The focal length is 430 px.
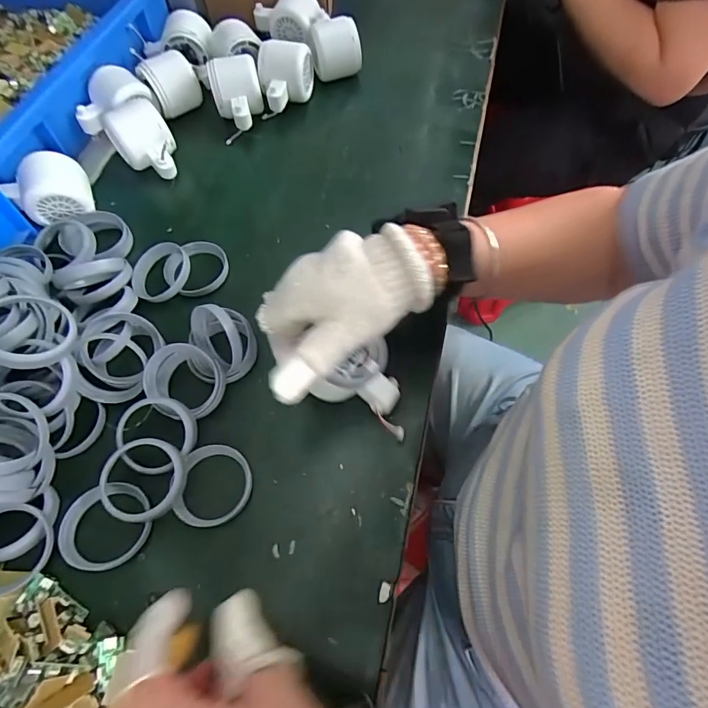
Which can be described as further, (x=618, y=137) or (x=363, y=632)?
(x=618, y=137)

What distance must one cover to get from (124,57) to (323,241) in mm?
345

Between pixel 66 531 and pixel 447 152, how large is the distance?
506mm

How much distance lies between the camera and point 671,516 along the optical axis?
170 millimetres

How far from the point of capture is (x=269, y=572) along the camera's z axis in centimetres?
29.9

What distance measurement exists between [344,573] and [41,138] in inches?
20.35

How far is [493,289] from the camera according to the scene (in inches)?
13.31

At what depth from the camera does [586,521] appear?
193mm

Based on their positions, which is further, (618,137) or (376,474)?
(618,137)

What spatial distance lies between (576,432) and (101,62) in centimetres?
60.9

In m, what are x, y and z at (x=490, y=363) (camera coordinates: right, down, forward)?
(0.170, 0.012, 0.522)

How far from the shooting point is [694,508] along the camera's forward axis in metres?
0.166

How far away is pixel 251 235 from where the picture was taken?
439 millimetres

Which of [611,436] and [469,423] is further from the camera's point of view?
[469,423]

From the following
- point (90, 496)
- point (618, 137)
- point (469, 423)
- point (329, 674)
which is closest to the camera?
point (329, 674)

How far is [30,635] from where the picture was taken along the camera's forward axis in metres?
0.278

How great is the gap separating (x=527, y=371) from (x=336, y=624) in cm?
35.5

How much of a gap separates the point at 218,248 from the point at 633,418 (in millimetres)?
377

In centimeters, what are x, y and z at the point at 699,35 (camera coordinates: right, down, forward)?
(46.0, -42.4, 56.0)

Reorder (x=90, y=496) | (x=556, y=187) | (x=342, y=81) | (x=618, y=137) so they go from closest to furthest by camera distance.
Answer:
1. (x=90, y=496)
2. (x=342, y=81)
3. (x=618, y=137)
4. (x=556, y=187)

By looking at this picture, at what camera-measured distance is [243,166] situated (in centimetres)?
47.4

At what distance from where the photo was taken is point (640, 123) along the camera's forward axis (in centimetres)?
71.7

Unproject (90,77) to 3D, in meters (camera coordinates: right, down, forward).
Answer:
(-0.292, -0.306, 0.483)
